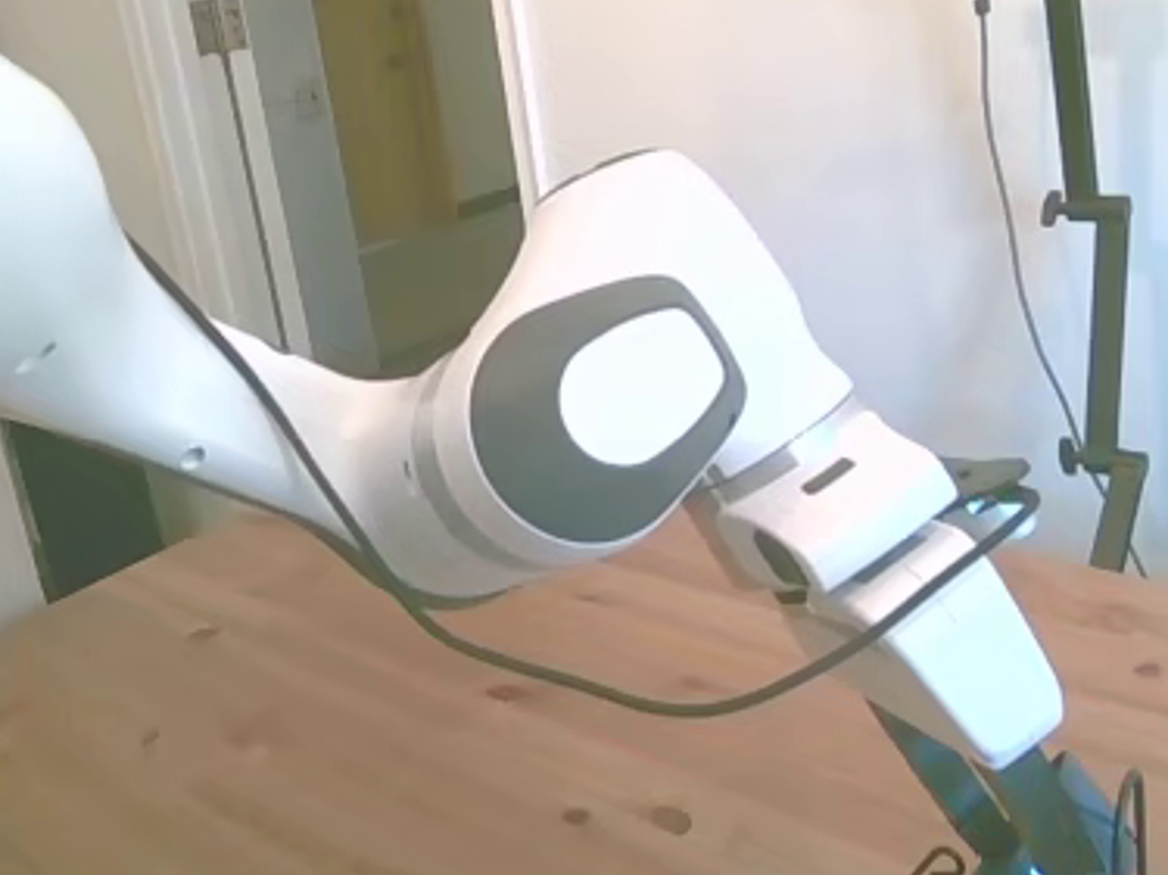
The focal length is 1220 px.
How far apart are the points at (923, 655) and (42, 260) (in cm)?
30.6
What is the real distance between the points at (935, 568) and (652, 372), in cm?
11.8
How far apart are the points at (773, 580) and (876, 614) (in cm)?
5.9
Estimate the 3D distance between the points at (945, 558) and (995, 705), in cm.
4.9
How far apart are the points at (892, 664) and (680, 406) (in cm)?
13.0
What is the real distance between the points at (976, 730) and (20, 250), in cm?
33.5
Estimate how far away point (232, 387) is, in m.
0.468
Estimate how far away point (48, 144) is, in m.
0.359
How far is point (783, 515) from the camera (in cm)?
44.5
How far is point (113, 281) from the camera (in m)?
0.414
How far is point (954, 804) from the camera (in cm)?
54.0
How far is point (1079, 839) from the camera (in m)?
0.451
